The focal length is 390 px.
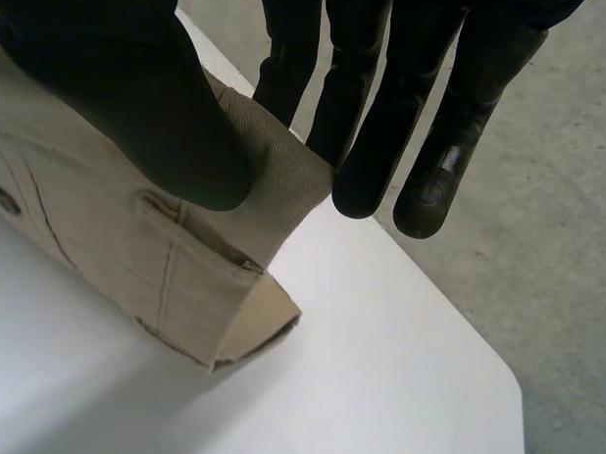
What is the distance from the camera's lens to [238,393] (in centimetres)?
33.4

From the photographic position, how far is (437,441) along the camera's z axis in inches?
17.99

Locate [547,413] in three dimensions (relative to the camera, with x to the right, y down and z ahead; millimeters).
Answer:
(476, 363, 749)

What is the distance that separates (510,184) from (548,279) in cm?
18.7

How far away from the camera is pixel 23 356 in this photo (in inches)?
10.28

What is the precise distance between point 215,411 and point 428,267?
0.59m

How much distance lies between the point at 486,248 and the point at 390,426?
1.450 ft

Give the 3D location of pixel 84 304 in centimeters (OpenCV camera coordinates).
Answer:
(-17.6, 6.2, 30.8)

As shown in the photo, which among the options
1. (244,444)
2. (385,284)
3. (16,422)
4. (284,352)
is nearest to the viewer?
(16,422)

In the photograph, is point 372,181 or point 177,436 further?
point 177,436

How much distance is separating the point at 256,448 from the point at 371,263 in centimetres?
40.9

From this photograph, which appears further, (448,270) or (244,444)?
(448,270)

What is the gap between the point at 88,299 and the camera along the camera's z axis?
0.31 metres

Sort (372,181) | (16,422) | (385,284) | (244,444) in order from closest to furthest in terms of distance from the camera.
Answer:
(372,181) → (16,422) → (244,444) → (385,284)

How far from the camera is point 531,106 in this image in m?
0.66

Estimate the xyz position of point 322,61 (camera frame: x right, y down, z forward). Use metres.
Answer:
(0.040, -0.347, 0.805)

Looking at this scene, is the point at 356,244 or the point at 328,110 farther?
the point at 356,244

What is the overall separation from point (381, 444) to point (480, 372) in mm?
347

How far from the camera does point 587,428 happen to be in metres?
0.72

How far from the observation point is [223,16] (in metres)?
0.89

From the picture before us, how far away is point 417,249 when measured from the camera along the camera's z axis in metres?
0.80

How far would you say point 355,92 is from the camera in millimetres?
148

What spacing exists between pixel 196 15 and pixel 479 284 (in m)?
0.88
